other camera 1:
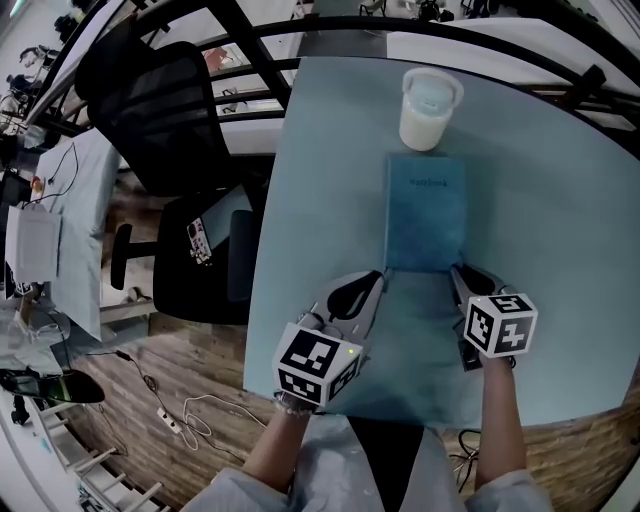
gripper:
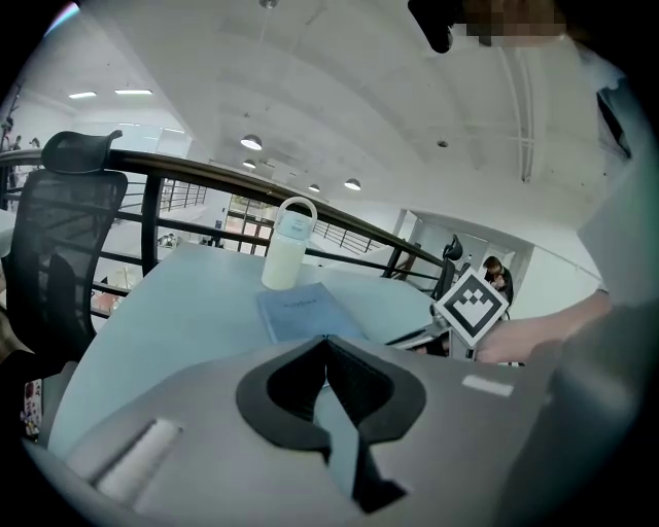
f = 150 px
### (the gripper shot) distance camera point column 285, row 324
Approx. 25.1 cm.

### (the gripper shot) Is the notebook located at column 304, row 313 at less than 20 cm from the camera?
No.

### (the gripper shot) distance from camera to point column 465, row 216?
Approx. 291.9 cm.

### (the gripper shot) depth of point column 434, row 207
Approx. 355.3 cm.

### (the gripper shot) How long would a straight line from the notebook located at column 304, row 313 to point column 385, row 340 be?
Approx. 19.2 cm.

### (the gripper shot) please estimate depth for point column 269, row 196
Approx. 56.1 cm.

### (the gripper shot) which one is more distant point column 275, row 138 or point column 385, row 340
Point column 275, row 138.

